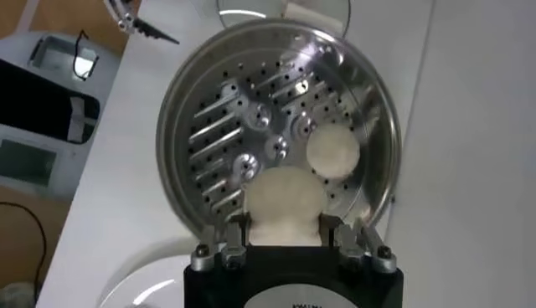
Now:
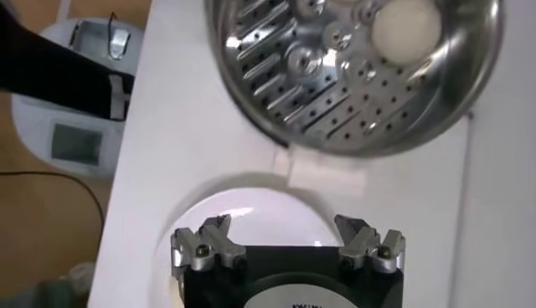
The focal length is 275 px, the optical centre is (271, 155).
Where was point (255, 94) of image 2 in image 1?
[203, 195]
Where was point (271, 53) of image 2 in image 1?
[219, 157]
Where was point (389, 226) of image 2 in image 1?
hidden
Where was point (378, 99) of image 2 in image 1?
hidden
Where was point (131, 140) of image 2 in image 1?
[83, 199]
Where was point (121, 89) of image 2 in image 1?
[83, 112]
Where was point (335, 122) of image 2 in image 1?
hidden
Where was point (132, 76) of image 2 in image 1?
[97, 101]
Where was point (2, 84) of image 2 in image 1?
out of view
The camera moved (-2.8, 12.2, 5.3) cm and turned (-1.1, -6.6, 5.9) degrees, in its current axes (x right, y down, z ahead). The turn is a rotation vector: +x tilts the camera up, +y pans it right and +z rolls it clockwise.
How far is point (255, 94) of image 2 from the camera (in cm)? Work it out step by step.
In image 1: (203, 195)
Lens distortion: small
With the camera's turn undone = (203, 195) rotated by (1.1, 6.6, -5.9) degrees = (240, 194)
Shift in y = 194 - 94 = 100 px
Pixels from centre = 194 - 155 = 39 px
Depth = (focal length × move down - pixels from centre × move ahead) / shift = (275 × 12.2 - 39 × 5.3) / 100 = (3355 - 206.7) / 100 = 3148.3 / 100 = 31.5 cm
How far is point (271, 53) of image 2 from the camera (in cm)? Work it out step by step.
In image 1: (219, 157)
Lens distortion: small
With the camera's turn undone = (219, 157) rotated by (1.1, 6.6, -5.9) degrees = (251, 155)
Shift in y = 155 - 53 = 102 px
Pixels from centre = 155 - 155 = 0 px
Depth = (focal length × move down - pixels from centre × move ahead) / shift = (275 × 12.2 - 0 × 5.3) / 102 = (3355 - 0) / 102 = 3355 / 102 = 32.9 cm
